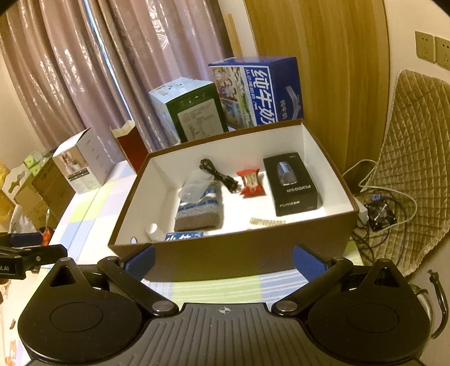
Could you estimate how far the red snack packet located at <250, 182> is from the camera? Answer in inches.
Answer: Roughly 16.8 in.
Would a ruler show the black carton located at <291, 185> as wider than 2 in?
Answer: Yes
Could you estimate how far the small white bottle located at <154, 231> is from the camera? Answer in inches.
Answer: Around 14.7 in.
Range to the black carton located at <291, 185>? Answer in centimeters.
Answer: 36.2 cm, roughly.
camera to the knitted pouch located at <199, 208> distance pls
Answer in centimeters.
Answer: I'd say 40.8 cm.
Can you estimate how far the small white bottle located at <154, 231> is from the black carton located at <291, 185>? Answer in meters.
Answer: It's about 0.263 m.
